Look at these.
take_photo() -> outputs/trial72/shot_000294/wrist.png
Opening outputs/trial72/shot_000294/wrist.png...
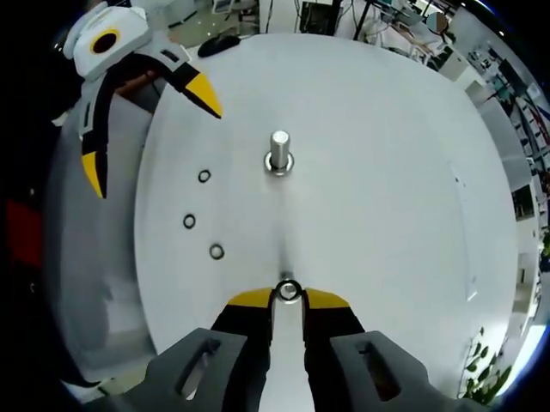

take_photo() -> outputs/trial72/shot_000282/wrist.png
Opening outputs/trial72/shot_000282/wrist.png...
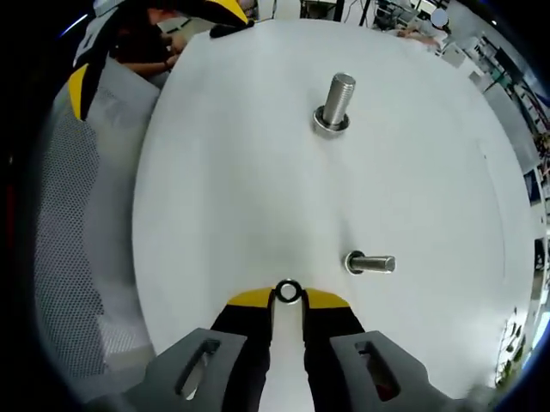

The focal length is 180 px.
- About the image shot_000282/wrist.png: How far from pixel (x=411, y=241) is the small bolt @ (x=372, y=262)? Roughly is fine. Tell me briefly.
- Around 3 in, point to point.
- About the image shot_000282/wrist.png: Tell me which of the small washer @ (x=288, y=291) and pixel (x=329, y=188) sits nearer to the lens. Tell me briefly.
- The small washer @ (x=288, y=291), it seems.
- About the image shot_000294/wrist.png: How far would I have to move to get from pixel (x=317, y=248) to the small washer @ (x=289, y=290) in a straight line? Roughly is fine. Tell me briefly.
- My estimate is 4 in.
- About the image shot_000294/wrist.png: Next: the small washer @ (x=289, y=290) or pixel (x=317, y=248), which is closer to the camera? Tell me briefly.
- The nearer one is the small washer @ (x=289, y=290).
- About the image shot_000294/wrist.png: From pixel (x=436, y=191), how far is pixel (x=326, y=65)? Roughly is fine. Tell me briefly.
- I'd say 13 in.
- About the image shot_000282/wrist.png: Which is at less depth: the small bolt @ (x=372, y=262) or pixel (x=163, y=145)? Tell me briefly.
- The small bolt @ (x=372, y=262), by the look of it.
